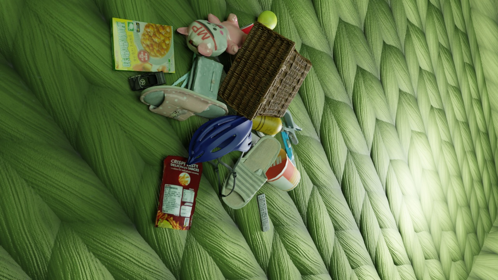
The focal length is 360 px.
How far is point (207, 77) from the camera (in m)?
1.033
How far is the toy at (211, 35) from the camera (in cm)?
105.8
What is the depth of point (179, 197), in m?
0.995
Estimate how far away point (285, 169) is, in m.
1.171
